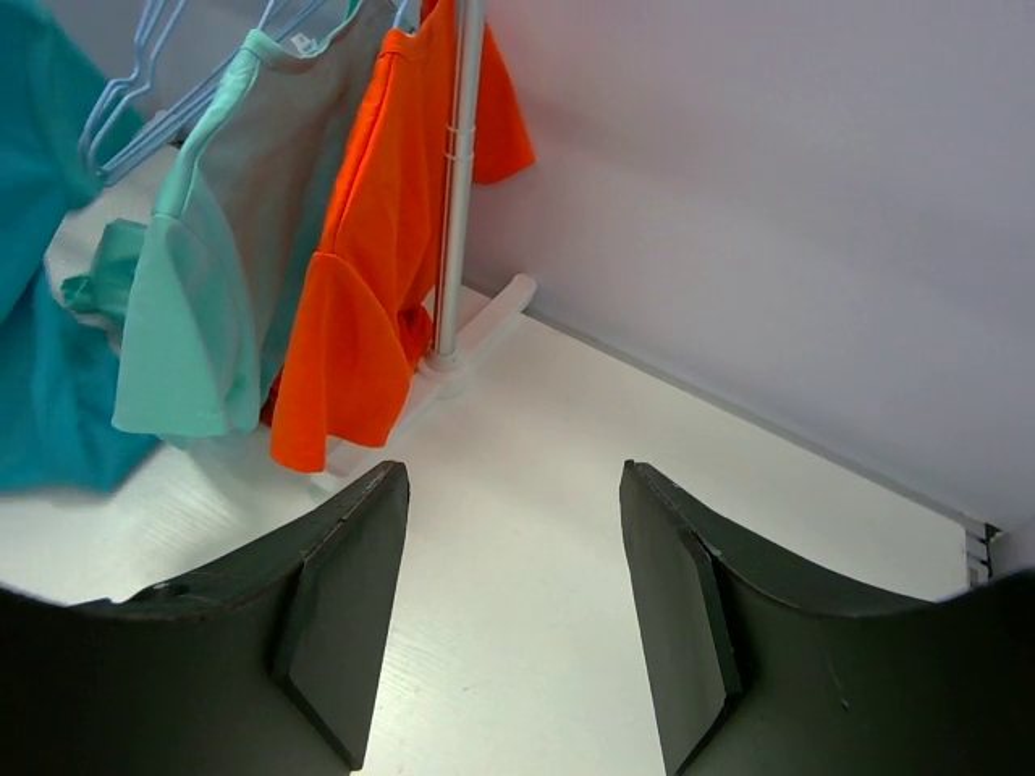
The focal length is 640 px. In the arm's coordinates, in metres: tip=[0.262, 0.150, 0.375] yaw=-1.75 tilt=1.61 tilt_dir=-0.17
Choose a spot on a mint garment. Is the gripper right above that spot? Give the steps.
Mint garment: pixel (243, 201)
Going straight down, the gripper lands: below the picture
Error right in the picture ≈ -0.154 m
Error up in the picture ≈ 0.266 m
Picture right, in the arm's axes = (cos(yaw), sin(yaw)) = (cos(-1.75), sin(-1.75)) = (-0.178, -0.984)
Picture up, in the arm's axes = (-sin(yaw), cos(yaw)) = (0.984, -0.178)
Move = error right × picture right + error up × picture up = -0.154 × (-0.178, -0.984) + 0.266 × (0.984, -0.178) = (0.289, 0.104) m
New position = tip + move = (0.262, 0.150) + (0.289, 0.104) = (0.551, 0.254) m
Length of the move = √(0.289² + 0.104²) = 0.307 m
Lined up (within 0.02 m)? 0.307 ≥ 0.02, so no
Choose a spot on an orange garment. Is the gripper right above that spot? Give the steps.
Orange garment: pixel (361, 335)
Going straight down, the gripper lands: below the picture
Error right in the picture ≈ -0.070 m
Error up in the picture ≈ 0.208 m
Picture right, in the arm's axes = (cos(yaw), sin(yaw)) = (cos(-1.75), sin(-1.75)) = (-0.178, -0.984)
Picture up, in the arm's axes = (-sin(yaw), cos(yaw)) = (0.984, -0.178)
Move = error right × picture right + error up × picture up = -0.070 × (-0.178, -0.984) + 0.208 × (0.984, -0.178) = (0.217, 0.032) m
New position = tip + move = (0.262, 0.150) + (0.217, 0.032) = (0.479, 0.182) m
Length of the move = √(0.217² + 0.032²) = 0.219 m
Lined up (within 0.02 m)? 0.219 ≥ 0.02, so no
